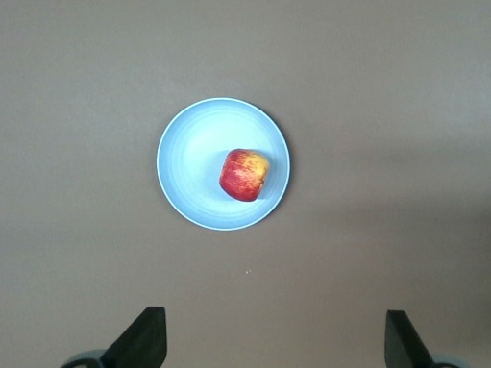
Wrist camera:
The depth of the apple at (x=246, y=166) is 510 mm.
The breadth of the apple at (x=246, y=166) is about 60 mm.
For the blue plate, the width is 199 mm.
